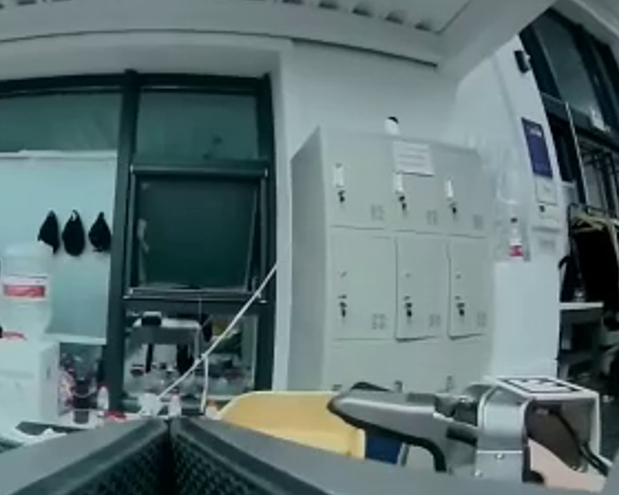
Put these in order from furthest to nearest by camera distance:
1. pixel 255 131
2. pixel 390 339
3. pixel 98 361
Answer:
pixel 255 131
pixel 98 361
pixel 390 339

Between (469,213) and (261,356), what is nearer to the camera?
(469,213)

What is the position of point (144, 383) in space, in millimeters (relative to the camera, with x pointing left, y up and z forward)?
(1127, -1011, 2107)

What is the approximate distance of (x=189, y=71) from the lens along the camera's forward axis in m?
2.537

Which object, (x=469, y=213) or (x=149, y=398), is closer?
(x=149, y=398)

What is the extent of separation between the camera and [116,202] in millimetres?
2074

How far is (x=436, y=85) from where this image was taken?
305.2 centimetres

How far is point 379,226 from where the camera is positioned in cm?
182.7

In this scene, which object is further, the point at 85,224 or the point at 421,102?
the point at 421,102

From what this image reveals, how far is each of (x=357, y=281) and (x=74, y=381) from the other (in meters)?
1.839

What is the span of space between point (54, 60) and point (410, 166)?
2.718 metres

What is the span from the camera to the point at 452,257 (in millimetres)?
1998

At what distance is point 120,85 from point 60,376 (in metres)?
2.397

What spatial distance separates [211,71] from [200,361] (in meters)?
2.357

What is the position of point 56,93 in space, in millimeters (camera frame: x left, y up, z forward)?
(2085, 1426, 2202)

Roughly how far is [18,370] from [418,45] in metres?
3.839

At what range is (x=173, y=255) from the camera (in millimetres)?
2388

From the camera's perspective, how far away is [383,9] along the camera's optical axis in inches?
104.34

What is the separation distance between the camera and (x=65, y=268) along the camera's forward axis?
196.9 centimetres

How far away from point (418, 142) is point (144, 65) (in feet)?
6.947

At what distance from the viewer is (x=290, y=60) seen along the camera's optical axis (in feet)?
8.183

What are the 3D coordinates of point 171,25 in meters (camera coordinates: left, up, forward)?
(0.896, 1.696, 2.105)

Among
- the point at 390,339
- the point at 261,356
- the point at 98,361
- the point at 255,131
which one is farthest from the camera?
the point at 255,131
